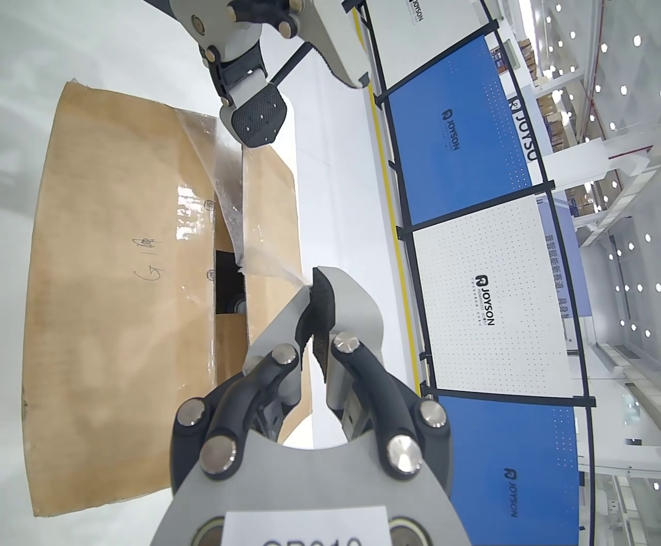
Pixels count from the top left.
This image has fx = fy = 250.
The depth of the surface at 112,185 is 19 cm.
The direct distance between the surface at 231,107 and the surface at 68,287 works out to 18 cm.
The distance from the camera to the surface at 95,325 is 17 cm.
